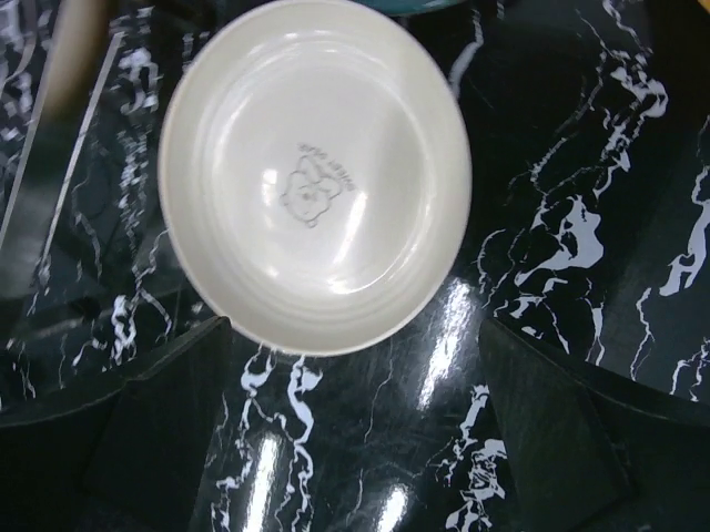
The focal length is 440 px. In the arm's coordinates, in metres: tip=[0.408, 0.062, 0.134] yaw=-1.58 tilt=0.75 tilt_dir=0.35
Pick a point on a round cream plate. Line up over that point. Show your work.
Round cream plate: pixel (316, 160)
Going straight down, the gripper lands at: (417, 271)
Offset right in the picture ≈ -0.066 m
Offset up in the picture ≈ 0.065 m
Picture right, in the arm's axes = (cos(yaw), sin(yaw)) = (cos(-1.58), sin(-1.58)) = (-0.009, -1.000)
Picture up, in the arm's axes = (-sin(yaw), cos(yaw)) = (1.000, -0.009)
Move = offset right × picture right + offset up × picture up = -0.066 × (-0.009, -1.000) + 0.065 × (1.000, -0.009) = (0.066, 0.065) m
Target = tip + move = (0.408, 0.062) + (0.066, 0.065) = (0.474, 0.127) m
Length of the move = √(0.066² + 0.065²) = 0.093 m
Lined up before moving (within 0.02 m)? 0.093 ≥ 0.02, so no
